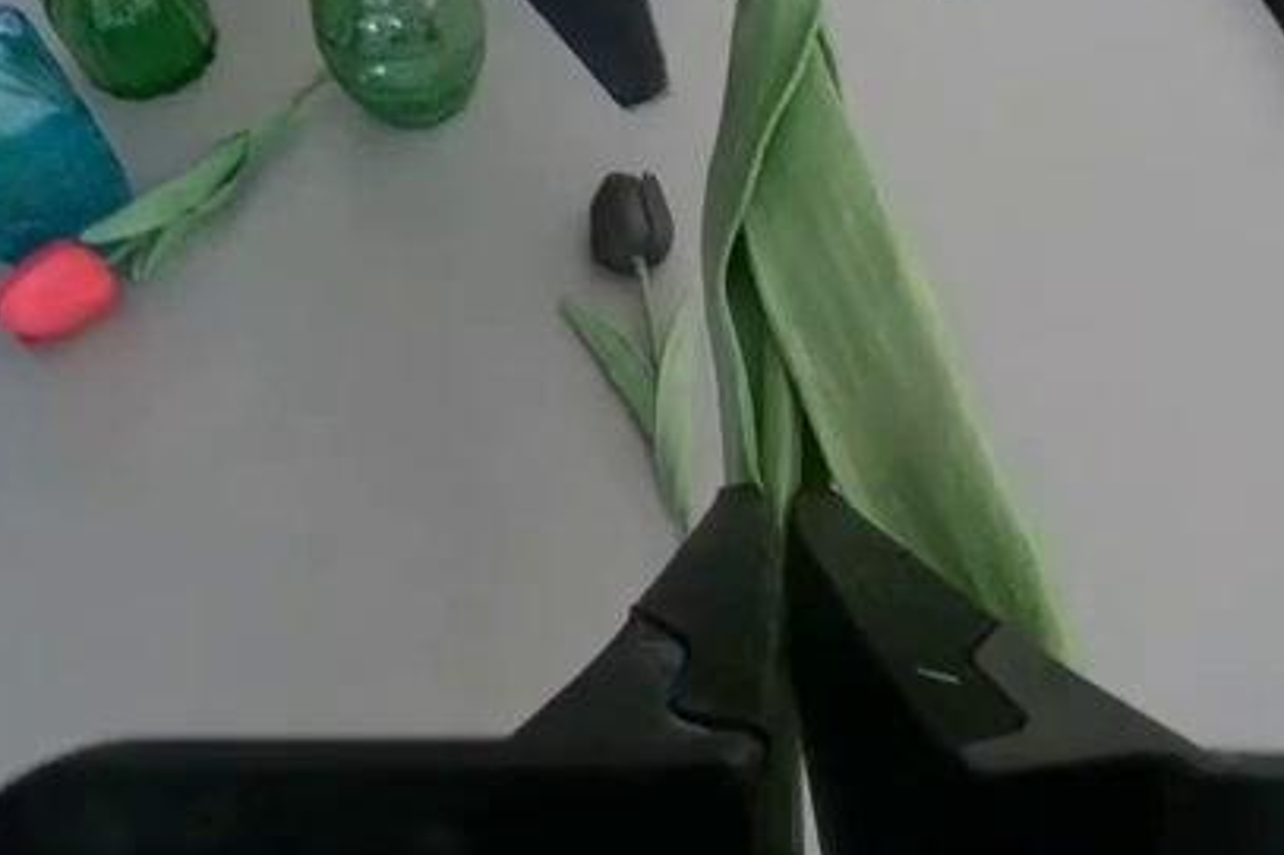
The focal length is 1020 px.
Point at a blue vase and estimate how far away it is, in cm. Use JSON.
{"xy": [1, 159], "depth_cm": 36.8}
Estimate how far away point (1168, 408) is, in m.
0.435
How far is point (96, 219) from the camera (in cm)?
41.3
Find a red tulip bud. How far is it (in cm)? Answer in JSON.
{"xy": [55, 294], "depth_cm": 40.2}
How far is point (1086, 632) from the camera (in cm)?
39.0
